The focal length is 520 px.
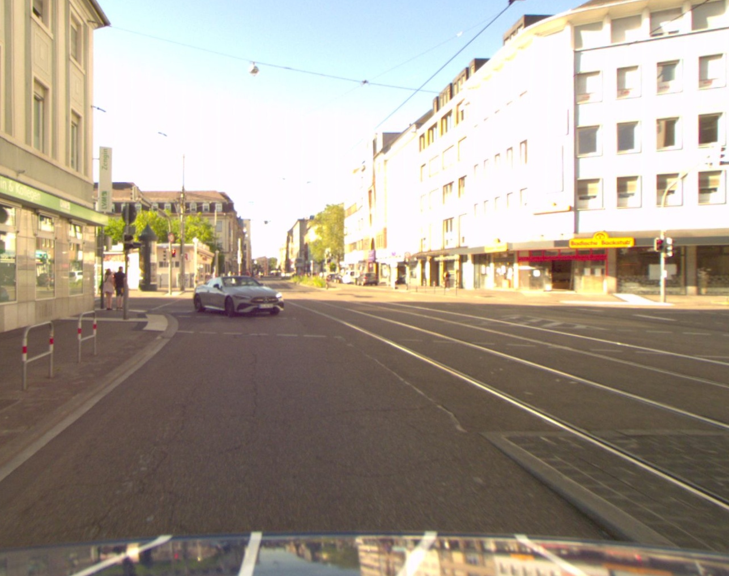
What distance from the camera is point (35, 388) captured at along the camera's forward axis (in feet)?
21.9

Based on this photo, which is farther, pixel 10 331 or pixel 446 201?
pixel 446 201

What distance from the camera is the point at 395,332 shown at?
43.8 feet

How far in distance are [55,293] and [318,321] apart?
8.11m

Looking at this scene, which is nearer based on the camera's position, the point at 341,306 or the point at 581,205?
the point at 341,306

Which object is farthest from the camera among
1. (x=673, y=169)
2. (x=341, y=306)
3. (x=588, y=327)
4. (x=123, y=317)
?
(x=673, y=169)

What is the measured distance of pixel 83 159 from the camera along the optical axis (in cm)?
1655

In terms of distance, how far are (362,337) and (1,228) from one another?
9250 millimetres

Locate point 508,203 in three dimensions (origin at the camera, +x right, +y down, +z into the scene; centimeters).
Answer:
(921, -575, 3779)

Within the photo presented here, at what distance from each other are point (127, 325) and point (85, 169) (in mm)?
6560

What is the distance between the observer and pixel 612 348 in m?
11.5

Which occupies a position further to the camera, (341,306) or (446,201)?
(446,201)

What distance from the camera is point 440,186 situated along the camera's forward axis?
50.9 metres

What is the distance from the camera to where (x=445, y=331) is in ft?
45.6

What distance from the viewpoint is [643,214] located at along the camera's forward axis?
3230cm

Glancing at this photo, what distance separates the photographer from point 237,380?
7614 millimetres

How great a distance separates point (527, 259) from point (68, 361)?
31638 mm

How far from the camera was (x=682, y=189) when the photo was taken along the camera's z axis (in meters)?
32.0

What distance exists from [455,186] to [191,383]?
42.9 metres

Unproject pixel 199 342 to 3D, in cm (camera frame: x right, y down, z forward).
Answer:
(-388, 128, 1142)

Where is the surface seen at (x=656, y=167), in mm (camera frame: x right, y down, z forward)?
(15296, -6629, 32070)

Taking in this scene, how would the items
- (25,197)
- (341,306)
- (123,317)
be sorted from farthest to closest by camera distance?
(341,306), (123,317), (25,197)

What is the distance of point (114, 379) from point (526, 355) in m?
7.21
